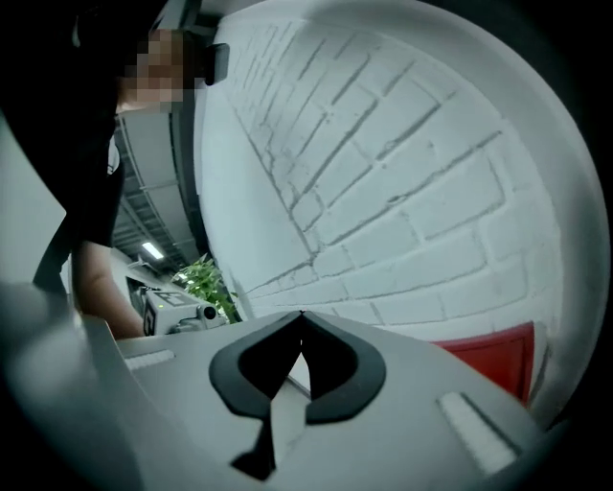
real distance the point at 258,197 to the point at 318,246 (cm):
29
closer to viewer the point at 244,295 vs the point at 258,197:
point at 258,197
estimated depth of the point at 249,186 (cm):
49
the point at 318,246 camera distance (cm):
32
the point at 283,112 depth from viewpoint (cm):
27
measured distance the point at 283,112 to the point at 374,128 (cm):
24
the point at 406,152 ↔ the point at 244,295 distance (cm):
137
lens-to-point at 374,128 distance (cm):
16
